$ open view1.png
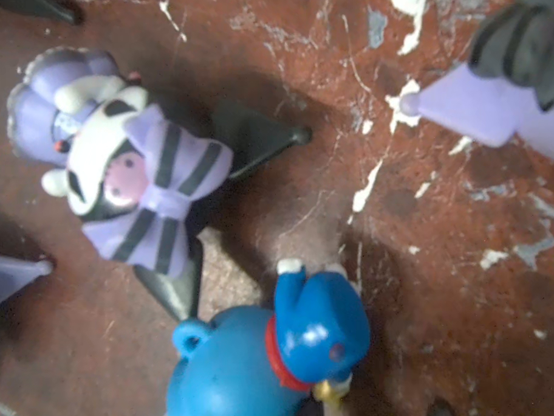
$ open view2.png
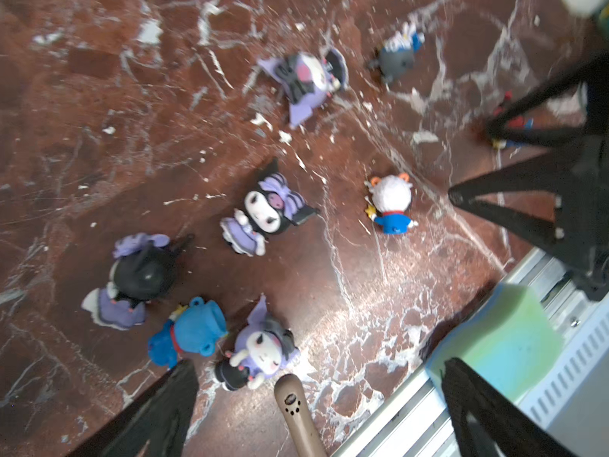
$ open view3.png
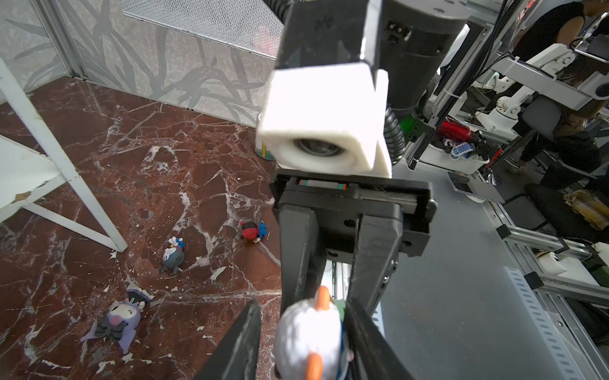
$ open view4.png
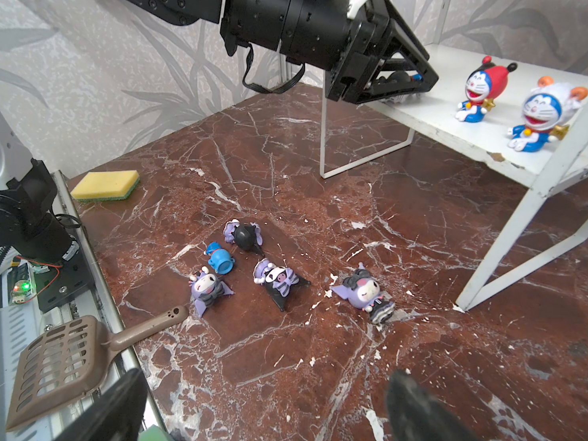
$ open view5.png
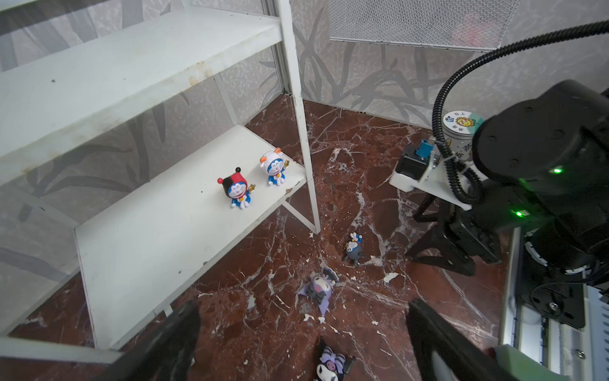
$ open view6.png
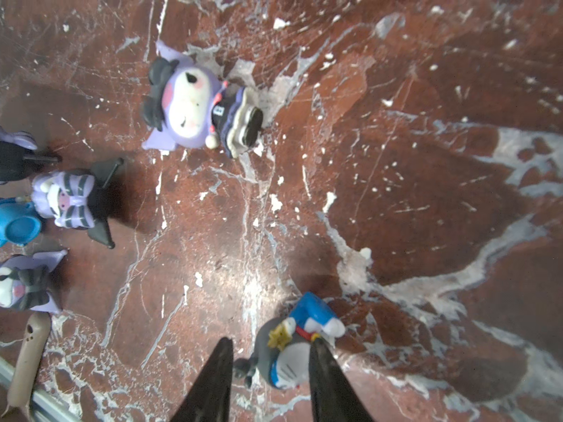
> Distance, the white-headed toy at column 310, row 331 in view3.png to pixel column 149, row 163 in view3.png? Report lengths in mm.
roughly 508 millimeters
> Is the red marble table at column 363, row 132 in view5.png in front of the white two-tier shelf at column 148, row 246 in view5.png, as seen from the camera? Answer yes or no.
no
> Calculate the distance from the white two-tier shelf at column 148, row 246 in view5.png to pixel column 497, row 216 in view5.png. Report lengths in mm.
roughly 409 millimeters
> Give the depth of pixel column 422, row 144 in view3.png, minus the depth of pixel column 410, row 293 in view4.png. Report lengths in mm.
301 millimeters
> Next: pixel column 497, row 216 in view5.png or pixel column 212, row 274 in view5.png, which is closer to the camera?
pixel column 497, row 216 in view5.png
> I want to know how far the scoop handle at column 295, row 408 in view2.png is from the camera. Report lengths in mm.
roughly 193 millimeters
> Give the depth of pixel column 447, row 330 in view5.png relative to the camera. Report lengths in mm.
roughly 72 millimeters
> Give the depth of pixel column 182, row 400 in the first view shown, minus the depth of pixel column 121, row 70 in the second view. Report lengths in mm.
-102 millimeters
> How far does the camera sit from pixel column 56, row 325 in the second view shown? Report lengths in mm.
roughly 183 millimeters
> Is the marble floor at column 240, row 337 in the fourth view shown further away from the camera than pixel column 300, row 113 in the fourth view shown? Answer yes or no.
no
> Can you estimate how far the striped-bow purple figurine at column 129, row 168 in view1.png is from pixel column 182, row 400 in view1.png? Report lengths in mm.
roughly 48 millimeters
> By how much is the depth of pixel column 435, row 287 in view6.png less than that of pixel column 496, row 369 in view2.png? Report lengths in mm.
86 millimeters
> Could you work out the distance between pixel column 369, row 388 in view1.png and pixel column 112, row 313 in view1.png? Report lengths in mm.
roughly 80 millimeters
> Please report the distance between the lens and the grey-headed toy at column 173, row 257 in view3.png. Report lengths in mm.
roughly 321 millimeters
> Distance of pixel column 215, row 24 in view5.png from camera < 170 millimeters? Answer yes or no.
no
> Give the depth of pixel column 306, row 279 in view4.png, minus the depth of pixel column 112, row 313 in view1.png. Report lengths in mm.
220 millimeters
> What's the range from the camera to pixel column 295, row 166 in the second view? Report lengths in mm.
roughly 216 millimeters
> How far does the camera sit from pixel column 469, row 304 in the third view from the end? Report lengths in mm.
roughly 321 millimeters
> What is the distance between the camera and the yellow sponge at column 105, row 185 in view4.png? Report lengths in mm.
roughly 500 millimeters
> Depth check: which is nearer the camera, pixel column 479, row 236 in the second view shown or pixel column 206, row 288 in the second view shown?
pixel column 206, row 288 in the second view shown
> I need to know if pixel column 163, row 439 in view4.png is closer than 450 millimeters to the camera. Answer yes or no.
yes
